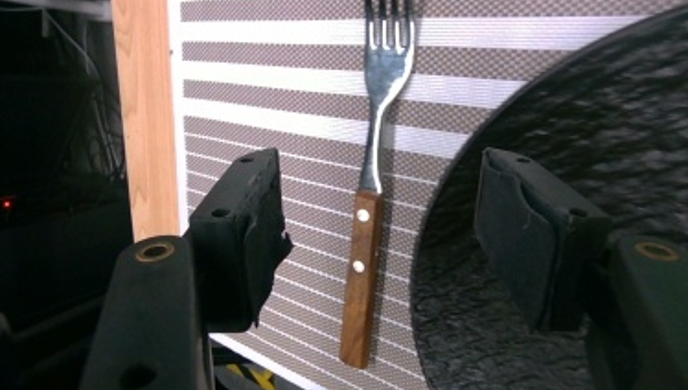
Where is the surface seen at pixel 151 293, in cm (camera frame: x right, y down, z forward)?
(-3.1, 1.6, 6.4)

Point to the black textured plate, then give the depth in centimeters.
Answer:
(606, 159), 12.9 centimeters

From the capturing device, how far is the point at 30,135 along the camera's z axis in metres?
1.306

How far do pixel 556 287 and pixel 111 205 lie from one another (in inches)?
60.97

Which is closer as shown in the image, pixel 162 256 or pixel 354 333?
pixel 162 256

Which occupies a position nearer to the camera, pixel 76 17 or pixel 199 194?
pixel 199 194

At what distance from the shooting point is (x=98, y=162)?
1.482 meters

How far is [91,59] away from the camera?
4.788ft

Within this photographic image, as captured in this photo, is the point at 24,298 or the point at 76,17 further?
the point at 76,17

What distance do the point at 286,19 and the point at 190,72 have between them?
83 millimetres

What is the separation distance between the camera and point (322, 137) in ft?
0.679

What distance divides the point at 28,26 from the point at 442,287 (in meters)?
1.719

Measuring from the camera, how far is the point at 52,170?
53.37 inches

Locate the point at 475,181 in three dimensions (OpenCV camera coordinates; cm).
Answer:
(4.9, -0.5, 14.7)

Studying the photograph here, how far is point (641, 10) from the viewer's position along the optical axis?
12.6cm

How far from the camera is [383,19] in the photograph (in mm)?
175

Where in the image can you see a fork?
[363, 267]

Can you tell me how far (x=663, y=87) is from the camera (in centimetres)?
11.4

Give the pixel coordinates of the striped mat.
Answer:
(267, 85)

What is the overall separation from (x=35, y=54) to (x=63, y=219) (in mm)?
593
